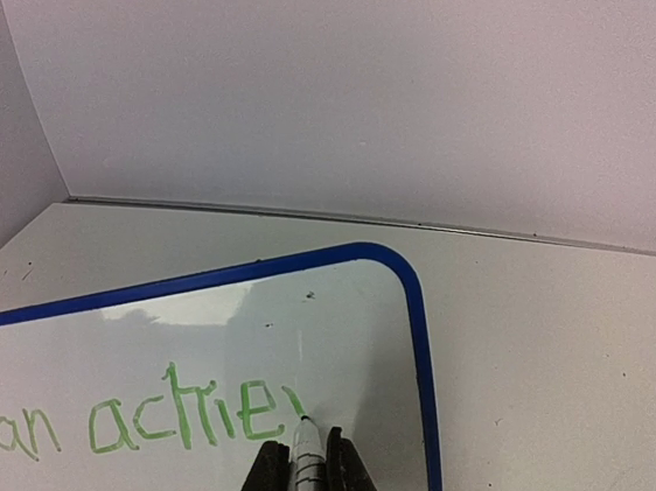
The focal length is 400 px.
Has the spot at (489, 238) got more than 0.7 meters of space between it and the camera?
No

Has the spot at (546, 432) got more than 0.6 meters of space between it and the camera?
No

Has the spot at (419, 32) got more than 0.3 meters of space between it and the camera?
Yes

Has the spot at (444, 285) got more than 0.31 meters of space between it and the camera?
Yes

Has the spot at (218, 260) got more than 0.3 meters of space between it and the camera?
Yes

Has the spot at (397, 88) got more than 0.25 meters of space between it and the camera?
Yes

